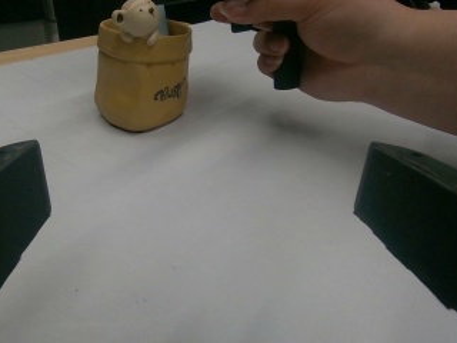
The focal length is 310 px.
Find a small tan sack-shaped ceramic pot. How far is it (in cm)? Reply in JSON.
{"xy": [142, 89], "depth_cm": 24.3}
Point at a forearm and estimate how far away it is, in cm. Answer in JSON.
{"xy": [432, 89], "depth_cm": 21.8}
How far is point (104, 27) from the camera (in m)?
0.229
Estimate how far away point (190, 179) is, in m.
0.226
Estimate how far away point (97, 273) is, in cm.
15.8
